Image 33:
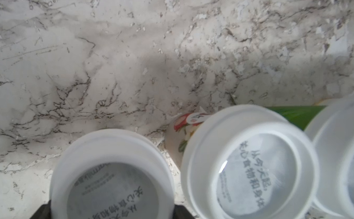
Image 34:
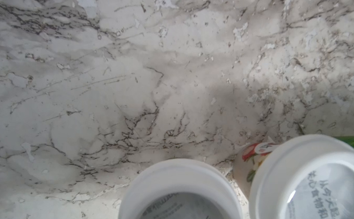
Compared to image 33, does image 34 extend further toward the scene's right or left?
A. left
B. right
A.
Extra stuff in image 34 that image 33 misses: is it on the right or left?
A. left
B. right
A.
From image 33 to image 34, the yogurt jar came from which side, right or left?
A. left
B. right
A.
